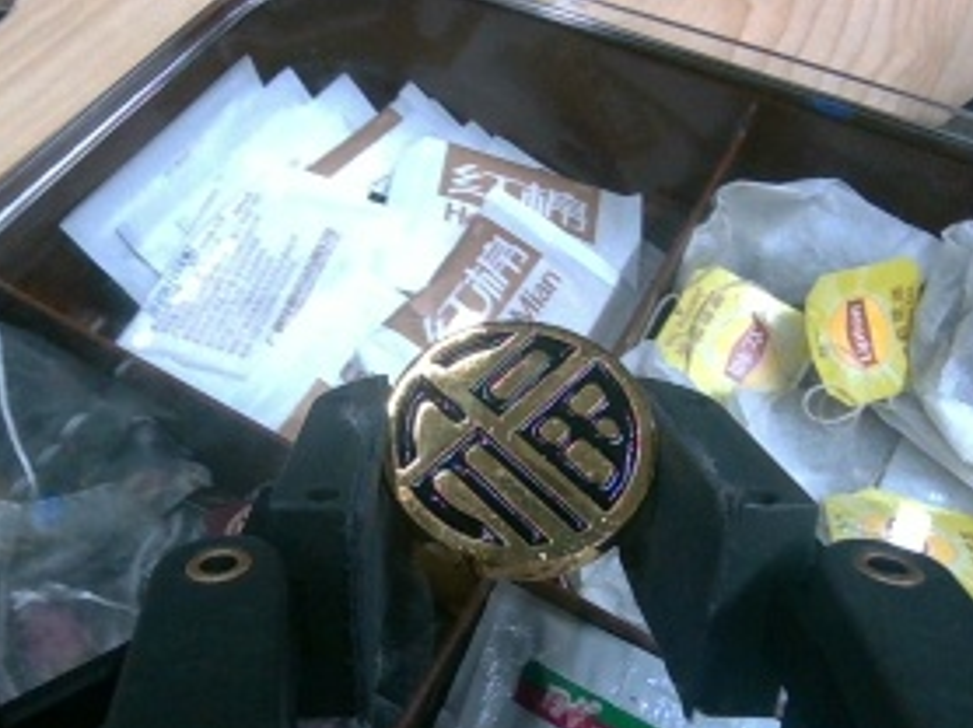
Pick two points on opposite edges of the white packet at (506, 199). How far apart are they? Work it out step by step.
True span ~ 6.8 cm
Endpoints: (395, 166), (640, 240)
Span in pixels = sqrt((640 - 395)**2 + (240 - 166)**2) = 256 px
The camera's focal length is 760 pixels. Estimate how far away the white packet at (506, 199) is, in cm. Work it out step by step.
Distance from the camera = focal length * true span / span in pixels = 760 * 6.8 / 256 = 20.2 cm
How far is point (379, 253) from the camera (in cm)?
18.2
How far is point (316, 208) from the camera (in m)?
0.19
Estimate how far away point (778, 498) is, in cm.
7.4
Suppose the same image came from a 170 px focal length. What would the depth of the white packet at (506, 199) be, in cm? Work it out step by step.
Distance from the camera = focal length * true span / span in pixels = 170 * 6.8 / 256 = 4.5 cm
